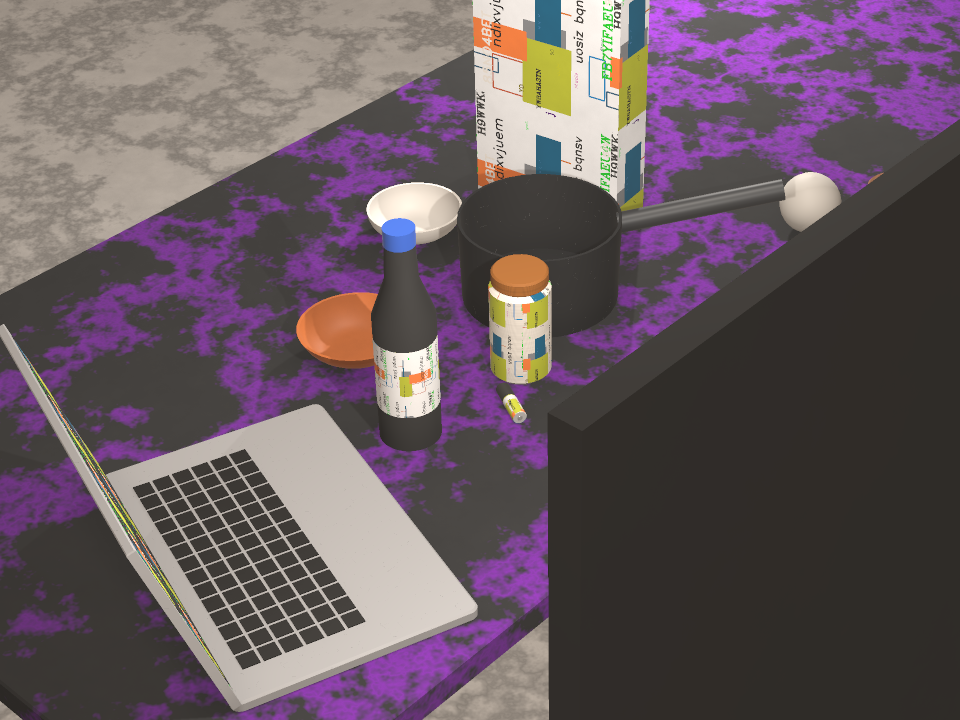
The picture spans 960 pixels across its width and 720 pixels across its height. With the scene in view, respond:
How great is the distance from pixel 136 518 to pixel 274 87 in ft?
7.490

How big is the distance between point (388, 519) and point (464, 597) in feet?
0.403

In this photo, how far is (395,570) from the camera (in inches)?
62.56

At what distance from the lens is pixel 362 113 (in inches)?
89.46

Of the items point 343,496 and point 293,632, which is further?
point 343,496

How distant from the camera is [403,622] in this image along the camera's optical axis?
5.045 ft

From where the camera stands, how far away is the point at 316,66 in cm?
389.1

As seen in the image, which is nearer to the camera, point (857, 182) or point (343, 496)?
point (343, 496)

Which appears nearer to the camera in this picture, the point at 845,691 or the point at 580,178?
the point at 845,691

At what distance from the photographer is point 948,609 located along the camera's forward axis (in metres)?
1.271

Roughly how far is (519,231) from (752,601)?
1022 millimetres

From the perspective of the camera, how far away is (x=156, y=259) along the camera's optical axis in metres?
2.018

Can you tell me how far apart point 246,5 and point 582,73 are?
2.339 meters

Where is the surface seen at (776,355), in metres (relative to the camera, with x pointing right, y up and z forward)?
(0.148, 0.002, 0.916)

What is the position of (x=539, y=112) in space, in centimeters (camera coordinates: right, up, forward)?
(6.5, 27.0, 200.5)

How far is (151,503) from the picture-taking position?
1.667 meters

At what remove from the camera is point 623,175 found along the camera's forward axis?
199.7 centimetres
